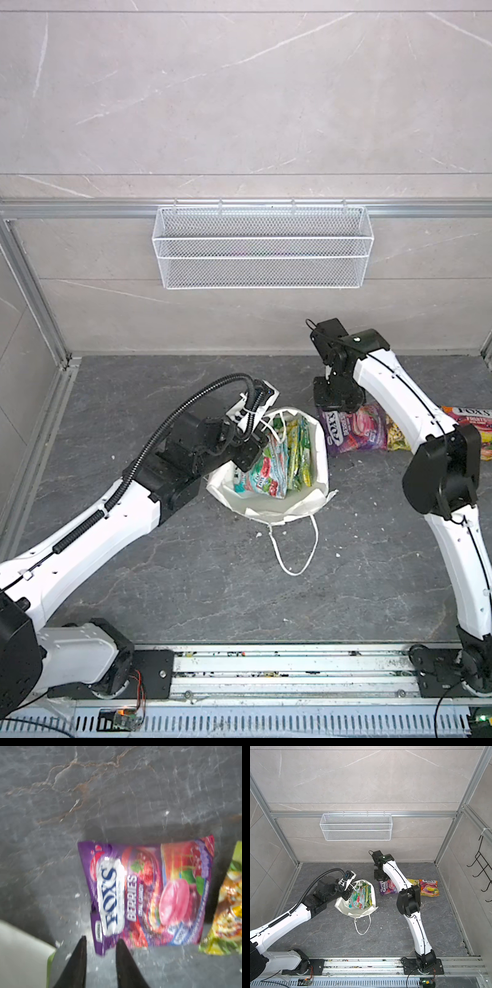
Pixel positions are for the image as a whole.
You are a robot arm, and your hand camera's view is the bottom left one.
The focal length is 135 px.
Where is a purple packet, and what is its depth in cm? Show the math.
Pixel: (147, 893)
Edges: (90, 898), (207, 893)
Span in pixels = sqrt((207 - 90)^2 + (898 - 893)^2) = 117 px
Physical span ≈ 13.5 cm
Depth = focal length * physical span / span in pixels = 135 * 13.5 / 117 = 15.6 cm
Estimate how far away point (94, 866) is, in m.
0.154
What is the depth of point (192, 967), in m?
0.208
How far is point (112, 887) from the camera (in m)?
0.156
